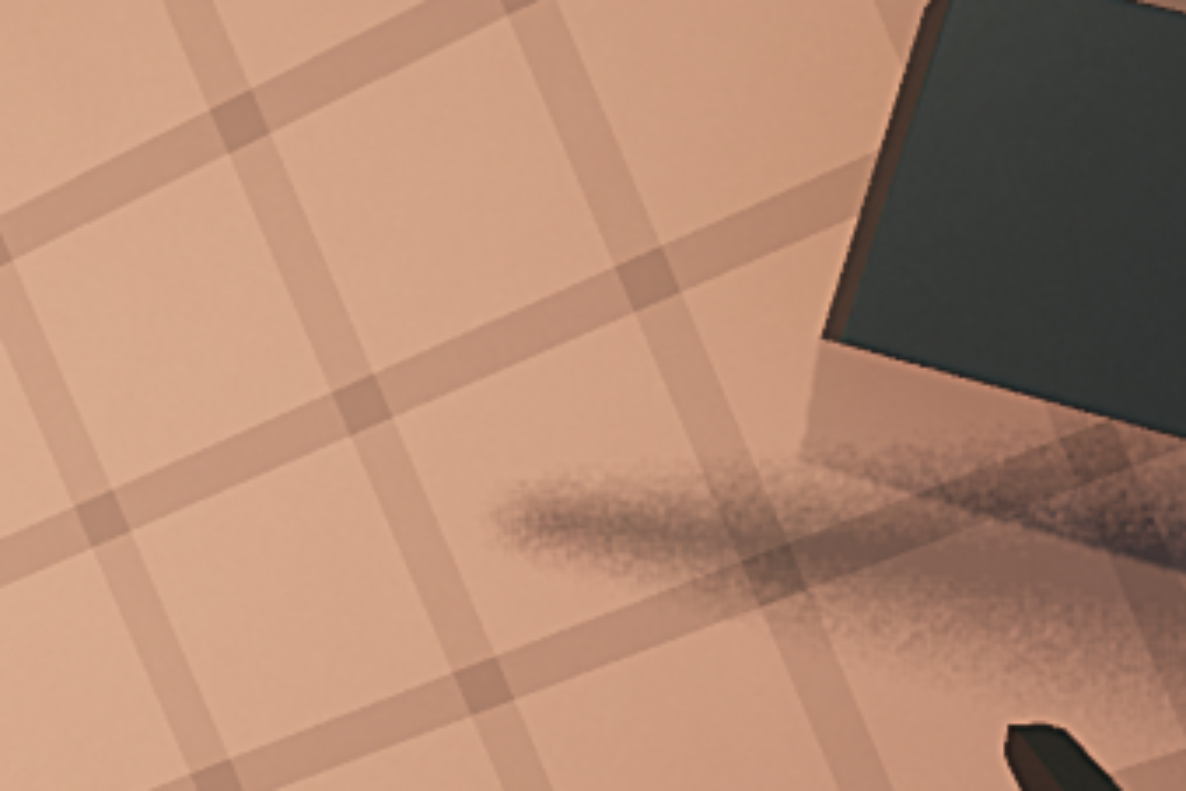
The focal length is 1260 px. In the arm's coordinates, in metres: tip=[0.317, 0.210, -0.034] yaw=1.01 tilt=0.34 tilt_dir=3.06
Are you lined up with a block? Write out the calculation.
Block: pixel (1128, 208)
Going straight down, the gripper lands at: (546, 618)
Offset right in the picture ≈ 0.068 m
Offset up in the picture ≈ 0.056 m
Picture right, in the arm's axes = (cos(yaw), sin(yaw)) = (cos(1.01), sin(1.01)) = (0.532, 0.847)
Picture up, in the arm's axes = (-sin(yaw), cos(yaw)) = (-0.847, 0.532)
Move = offset right * picture right + offset up * picture up = 0.068 * (0.532, 0.847) + 0.056 * (-0.847, 0.532) = (-0.011, 0.087) m
Target = tip + move = (0.317, 0.210) + (-0.011, 0.087) = (0.306, 0.297) m
Distance to move = sqrt((-0.011)^2 + 0.087^2) = 0.088 m
Lined up (within 0.02 m)? 0.088 >= 0.02, so no
